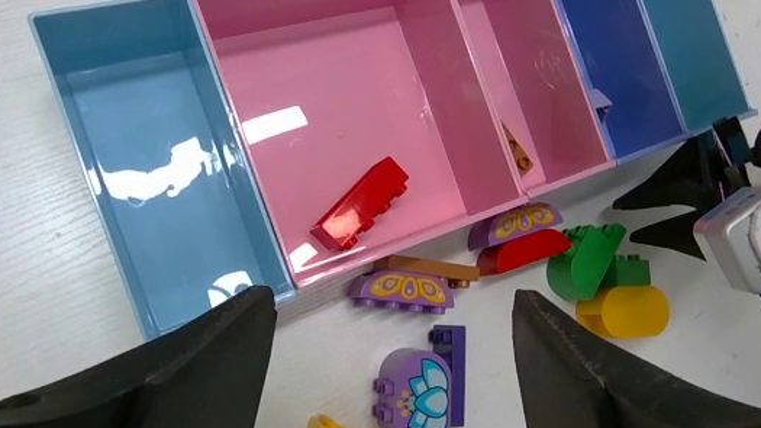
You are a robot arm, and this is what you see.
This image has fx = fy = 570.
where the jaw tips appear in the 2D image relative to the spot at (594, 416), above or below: above
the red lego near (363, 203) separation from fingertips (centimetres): 20.7
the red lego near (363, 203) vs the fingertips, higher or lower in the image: higher
